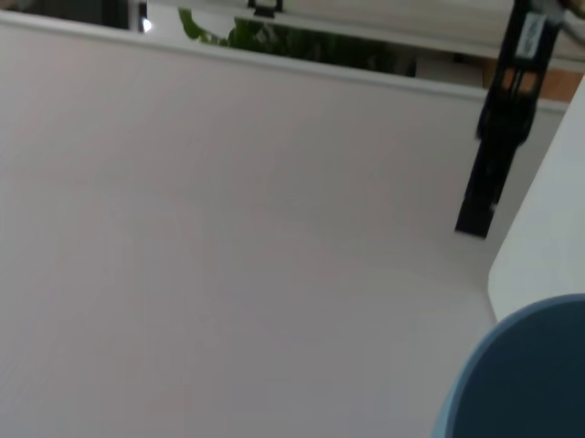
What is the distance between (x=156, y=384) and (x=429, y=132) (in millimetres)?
712

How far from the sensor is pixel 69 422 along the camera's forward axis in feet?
1.636

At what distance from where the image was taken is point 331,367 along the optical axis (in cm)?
58.4

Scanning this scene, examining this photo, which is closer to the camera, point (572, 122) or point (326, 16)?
point (572, 122)

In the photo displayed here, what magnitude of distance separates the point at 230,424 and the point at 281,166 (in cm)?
46.5

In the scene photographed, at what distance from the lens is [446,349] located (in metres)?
0.629

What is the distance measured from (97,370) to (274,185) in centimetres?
39.7

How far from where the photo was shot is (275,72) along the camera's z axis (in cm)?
113.0

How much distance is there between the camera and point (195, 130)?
36.63 inches

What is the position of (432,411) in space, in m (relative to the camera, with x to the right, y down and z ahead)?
(0.145, 0.190, 0.558)

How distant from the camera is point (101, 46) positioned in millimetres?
1095

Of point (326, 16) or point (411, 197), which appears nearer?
point (411, 197)

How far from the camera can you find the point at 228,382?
553mm

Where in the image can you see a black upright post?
(497, 118)

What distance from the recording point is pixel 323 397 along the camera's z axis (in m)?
0.552

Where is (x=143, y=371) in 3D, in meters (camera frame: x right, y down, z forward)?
(-0.140, 0.149, 0.552)

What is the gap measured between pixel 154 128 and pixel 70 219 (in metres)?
0.256
